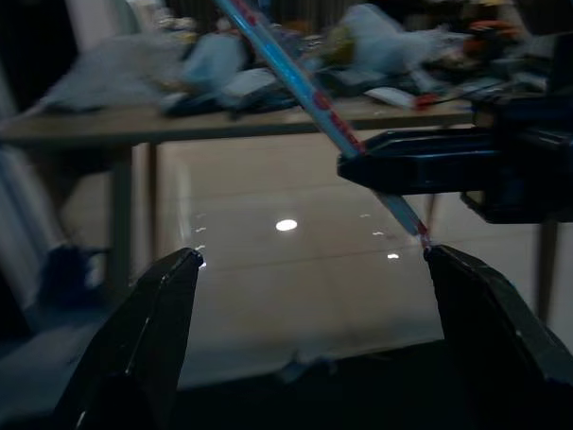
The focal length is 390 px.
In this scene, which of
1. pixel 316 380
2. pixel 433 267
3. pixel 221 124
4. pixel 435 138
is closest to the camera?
pixel 433 267

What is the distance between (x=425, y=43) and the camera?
2.455 feet

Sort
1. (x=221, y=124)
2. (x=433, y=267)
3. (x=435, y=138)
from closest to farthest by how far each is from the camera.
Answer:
(x=433, y=267)
(x=435, y=138)
(x=221, y=124)

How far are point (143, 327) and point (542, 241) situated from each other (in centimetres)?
98.4

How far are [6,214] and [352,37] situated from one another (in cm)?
96.7

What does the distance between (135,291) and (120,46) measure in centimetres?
71.6

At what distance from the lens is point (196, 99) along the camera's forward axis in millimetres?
615

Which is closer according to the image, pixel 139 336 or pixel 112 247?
pixel 139 336

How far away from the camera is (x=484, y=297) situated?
0.261ft

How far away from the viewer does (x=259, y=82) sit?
62.4 cm

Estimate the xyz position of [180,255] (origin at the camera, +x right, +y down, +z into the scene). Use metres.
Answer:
(-0.027, 0.010, 0.099)

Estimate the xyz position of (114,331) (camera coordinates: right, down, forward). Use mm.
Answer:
(-31, 21, 70)

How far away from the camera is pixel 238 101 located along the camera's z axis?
598 millimetres

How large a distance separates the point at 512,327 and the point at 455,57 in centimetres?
89.5

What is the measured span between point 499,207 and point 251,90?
510 mm

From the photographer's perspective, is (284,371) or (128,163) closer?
(128,163)

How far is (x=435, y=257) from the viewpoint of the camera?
0.335 ft

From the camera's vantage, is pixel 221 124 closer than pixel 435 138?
No

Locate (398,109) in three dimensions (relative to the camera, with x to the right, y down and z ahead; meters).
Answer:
(0.180, -0.170, 0.619)

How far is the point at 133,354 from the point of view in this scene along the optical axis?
6.6cm

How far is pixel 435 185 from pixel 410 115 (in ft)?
1.546

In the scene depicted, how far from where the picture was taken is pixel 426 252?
0.120m

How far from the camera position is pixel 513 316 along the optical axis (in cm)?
7.2
